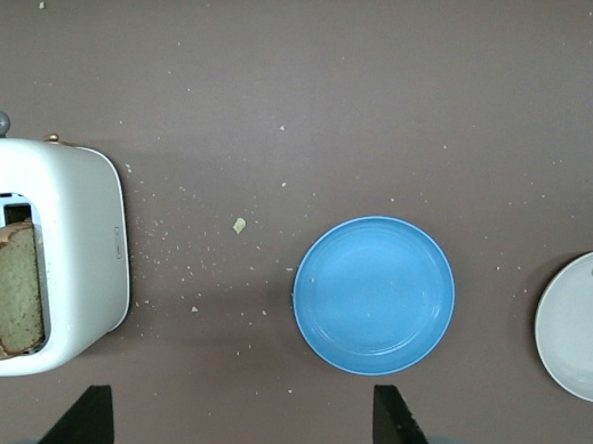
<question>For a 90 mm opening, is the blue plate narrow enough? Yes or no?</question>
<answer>No</answer>
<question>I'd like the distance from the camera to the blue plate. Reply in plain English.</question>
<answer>In this image, the depth of the blue plate is roughly 557 mm.</answer>
